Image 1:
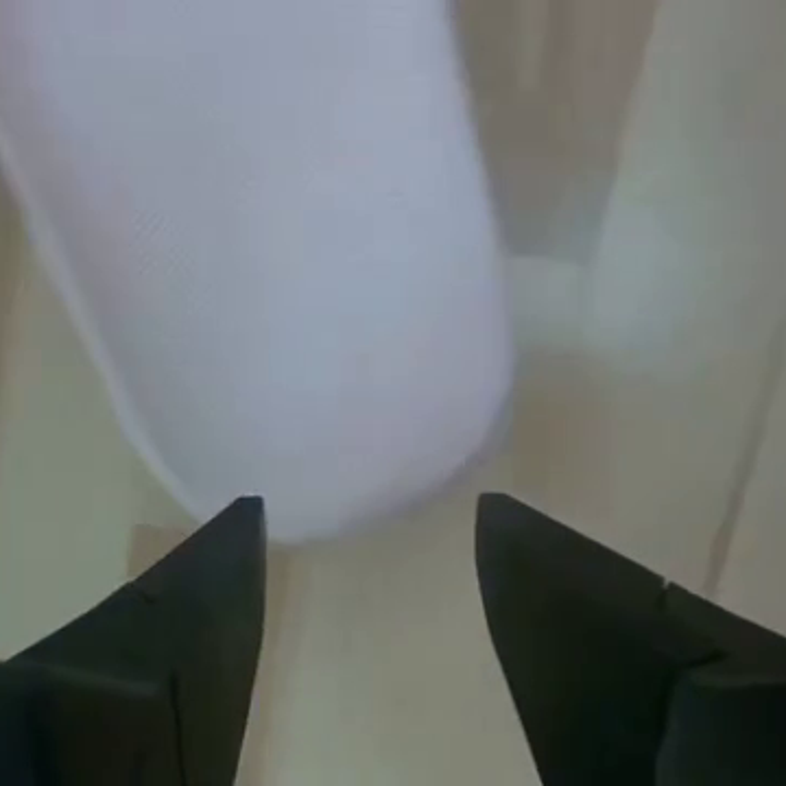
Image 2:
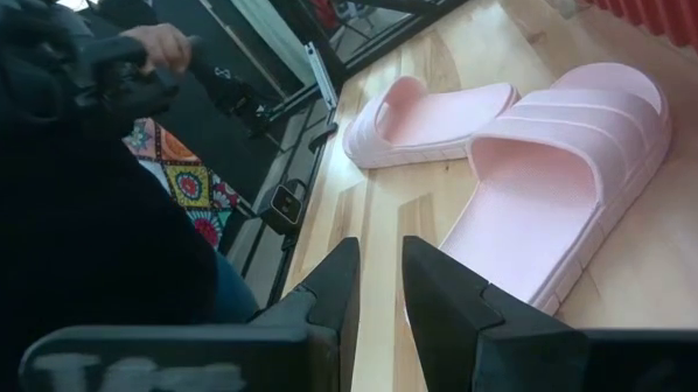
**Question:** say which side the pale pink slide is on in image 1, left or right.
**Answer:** Left.

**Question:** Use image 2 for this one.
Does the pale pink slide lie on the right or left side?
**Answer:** Right.

